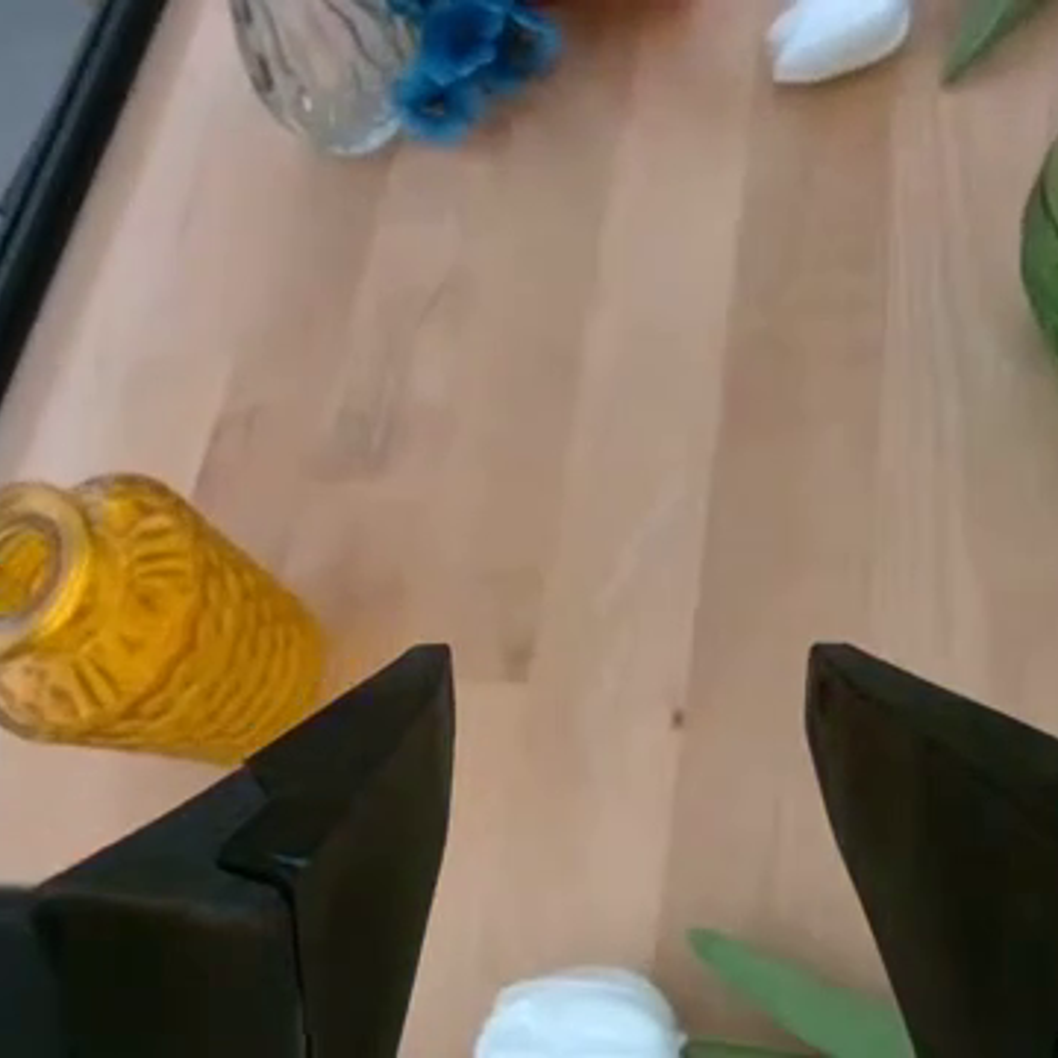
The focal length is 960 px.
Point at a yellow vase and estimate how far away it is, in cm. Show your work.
Position in the image: (136, 642)
Edges: (112, 746), (146, 480)
Apparent size = √((146 - 112)² + (746 - 480)²) = 268 px
Actual size ≈ 6.8 cm
Distance from the camera = focal length × actual size / apparent size = 960 × 6.8 / 268 = 24.4 cm
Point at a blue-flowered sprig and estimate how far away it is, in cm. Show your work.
Position in the image: (474, 74)
Edges: (404, 72), (548, 72)
Apparent size = 548 - 404 = 144 px
Actual size ≈ 5.6 cm
Distance from the camera = focal length × actual size / apparent size = 960 × 5.6 / 144 = 37.3 cm
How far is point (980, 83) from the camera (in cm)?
31.1
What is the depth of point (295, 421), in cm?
34.5
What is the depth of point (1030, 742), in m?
0.079
